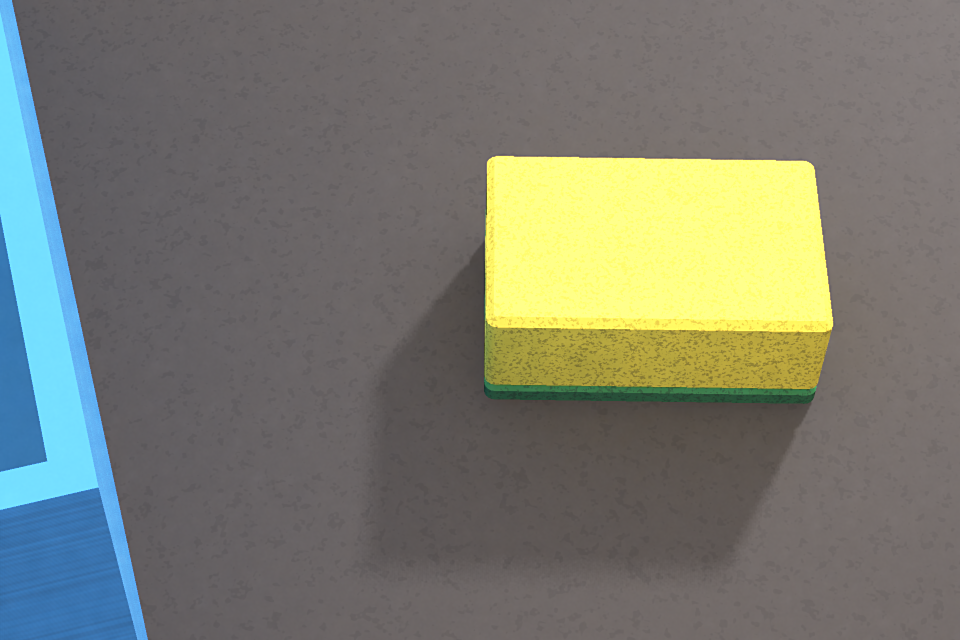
distance camera the sponge located at (654,280)
Answer in metres. Answer in JSON.
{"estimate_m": 0.524}
Which object lies further away from the lens, the spot at (40,263) or the spot at (951,631)? Answer in JSON.
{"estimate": "spot at (951,631)"}
How far back from the lens is the spot at (510,253), in metres? Answer in JSON.
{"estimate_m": 0.529}
Who's farther from the camera here, the spot at (686,363) or the spot at (425,79)? Answer in JSON.
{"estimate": "spot at (425,79)"}
What's the distance to the spot at (660,293) from the camera position, in metres? Answer in JSON.
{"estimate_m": 0.522}
From this vantage point, how far off is the spot at (139,584), in metres? Answer in JSON.
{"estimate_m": 0.509}
